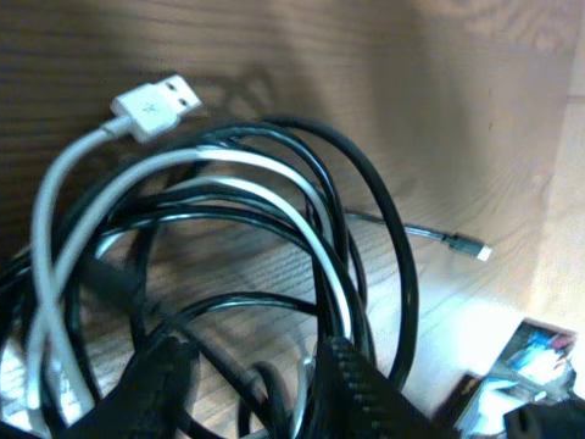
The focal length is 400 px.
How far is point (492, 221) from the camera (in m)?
0.463
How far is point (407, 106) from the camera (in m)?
0.256
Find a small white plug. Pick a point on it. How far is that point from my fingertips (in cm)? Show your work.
Where the fingertips would meet: at (253, 360), depth ≈ 9.5 cm
Small white plug: at (155, 104), depth ≈ 12.2 cm
Ahead = object depth - fingertip depth = 12.2 - 9.5 = 2.7 cm
Right of the fingertips ≈ -3.0 cm
Down from the fingertips ≈ -6.9 cm
Straight-line distance = √(ahead² + right² + down²) = √(2.7² + (-3.0)² + (-6.9)²) = 8.0 cm
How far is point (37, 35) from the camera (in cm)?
10.1
